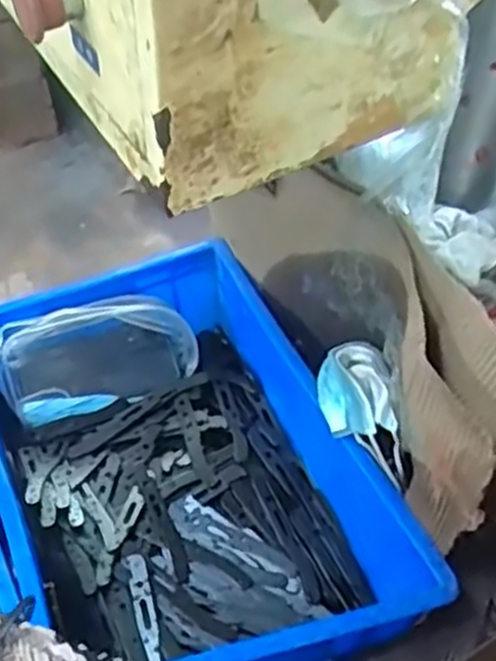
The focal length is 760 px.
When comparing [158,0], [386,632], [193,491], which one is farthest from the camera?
[193,491]

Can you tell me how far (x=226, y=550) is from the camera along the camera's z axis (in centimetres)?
67.2

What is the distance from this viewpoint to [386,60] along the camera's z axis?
428 mm

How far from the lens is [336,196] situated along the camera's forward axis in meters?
0.605

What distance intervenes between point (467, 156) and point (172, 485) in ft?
1.243

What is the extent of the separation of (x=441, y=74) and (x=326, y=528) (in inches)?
15.92

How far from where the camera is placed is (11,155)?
2147 millimetres

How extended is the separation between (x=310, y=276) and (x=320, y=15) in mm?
304

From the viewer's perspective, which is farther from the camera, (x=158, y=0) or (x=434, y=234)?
(x=434, y=234)

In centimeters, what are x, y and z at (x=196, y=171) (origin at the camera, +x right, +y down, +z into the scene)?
(-2.8, -8.5, 40.5)

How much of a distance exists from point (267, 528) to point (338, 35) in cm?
44.1

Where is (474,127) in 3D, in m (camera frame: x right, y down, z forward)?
(0.163, -0.148, 0.580)

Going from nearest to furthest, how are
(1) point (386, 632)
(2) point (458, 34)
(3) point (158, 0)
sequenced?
(3) point (158, 0) → (2) point (458, 34) → (1) point (386, 632)

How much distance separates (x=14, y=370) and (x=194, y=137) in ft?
1.372

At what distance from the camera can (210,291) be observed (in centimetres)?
83.9

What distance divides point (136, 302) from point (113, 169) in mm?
1384

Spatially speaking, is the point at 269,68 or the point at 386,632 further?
the point at 386,632

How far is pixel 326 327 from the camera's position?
0.697 metres

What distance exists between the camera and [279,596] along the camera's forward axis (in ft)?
2.145

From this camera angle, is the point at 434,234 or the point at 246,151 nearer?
the point at 246,151

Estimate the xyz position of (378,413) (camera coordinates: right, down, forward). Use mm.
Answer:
(105, 69, 640)

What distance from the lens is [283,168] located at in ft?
1.453

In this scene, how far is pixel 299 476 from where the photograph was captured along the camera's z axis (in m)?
0.726
